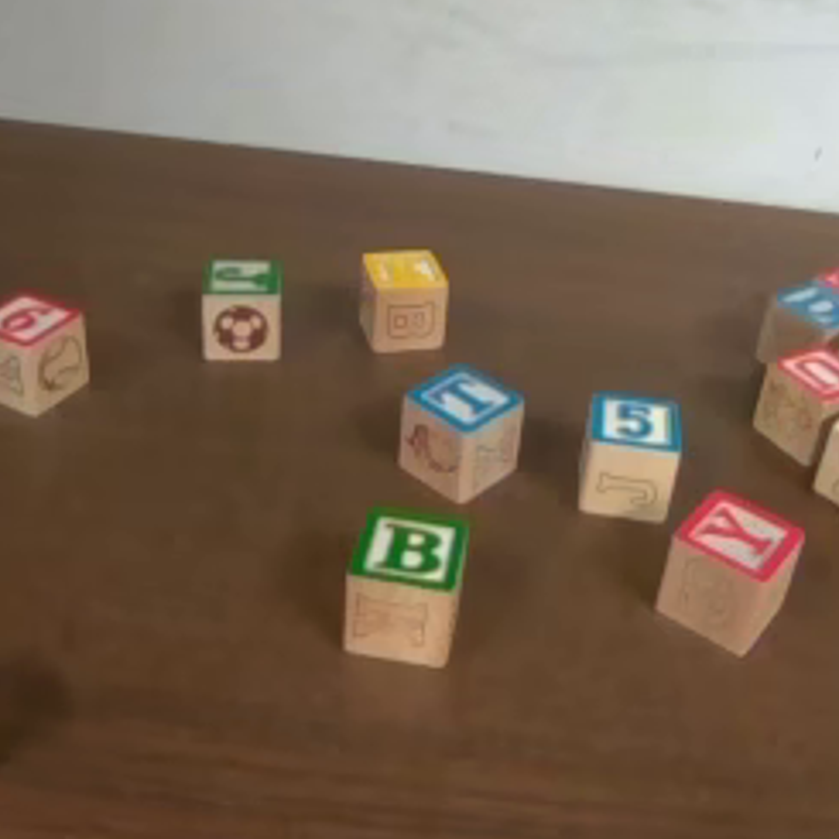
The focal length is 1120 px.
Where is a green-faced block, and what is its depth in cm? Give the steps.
Location: (416, 542)
Opposite edges: (362, 539), (463, 557)
Apparent size = sqrt((463 - 362)^2 + (557 - 539)^2) = 103 px
Actual size: about 2.9 cm
Depth = focal length * actual size / apparent size = 1120 * 2.9 / 103 = 31.5 cm
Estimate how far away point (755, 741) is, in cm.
30.5
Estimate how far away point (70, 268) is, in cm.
49.9
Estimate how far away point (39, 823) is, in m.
0.267
